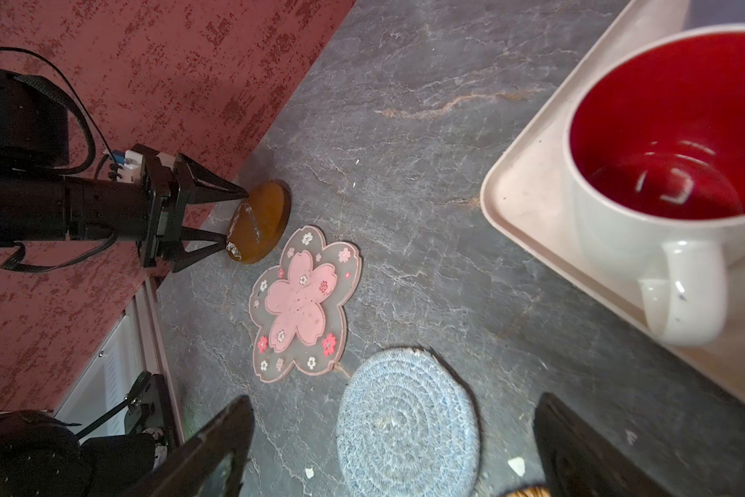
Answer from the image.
**How big a vertical shift, in the gripper frame, aims the gripper at the red-inside mug @ (686,131)?
A. up 2.8 in
B. down 2.8 in**
A. up 2.8 in

**what in-plane offset gets the end effector aligned with the grey-blue round @ (407,421) in the wrist cam view
A. right 0.6 in / down 4.0 in
B. right 0.6 in / up 4.0 in**
A. right 0.6 in / down 4.0 in

**What's the forward offset of the red-inside mug @ (686,131) from the fingertips along the tool axis?
A. 1.0 in
B. 2.0 in
C. 3.8 in**
C. 3.8 in

**quick check: the red-inside mug @ (686,131) left or right of the tool tip
A. left
B. right**
B. right

**In the direction the fingers point, how far is the grey-blue round @ (407,421) ahead of the jaws?
A. 1.8 in
B. 2.6 in**
B. 2.6 in

